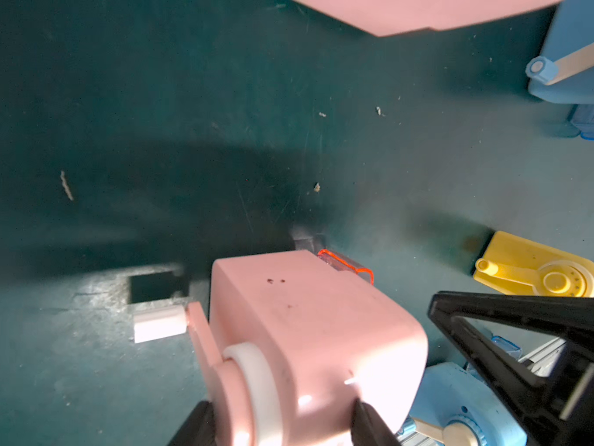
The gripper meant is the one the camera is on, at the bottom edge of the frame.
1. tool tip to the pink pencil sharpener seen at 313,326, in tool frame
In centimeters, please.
0.9cm to the right, 2.8cm up and 1.1cm forward in the hand's frame.
